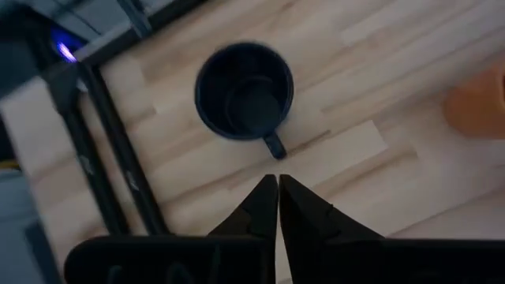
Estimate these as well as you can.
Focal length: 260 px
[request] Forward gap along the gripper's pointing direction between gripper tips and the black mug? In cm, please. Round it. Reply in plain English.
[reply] 25 cm forward.
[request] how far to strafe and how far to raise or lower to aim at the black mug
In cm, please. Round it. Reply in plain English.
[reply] 2 cm to the left and 1 cm up.
